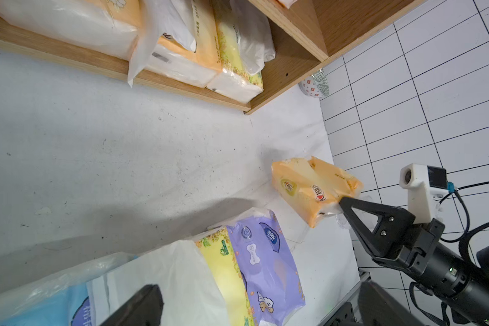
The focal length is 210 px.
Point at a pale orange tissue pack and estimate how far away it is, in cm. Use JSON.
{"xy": [311, 183], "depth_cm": 30.4}
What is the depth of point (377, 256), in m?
0.261
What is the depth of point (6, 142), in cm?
16.5
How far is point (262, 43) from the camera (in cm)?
32.3
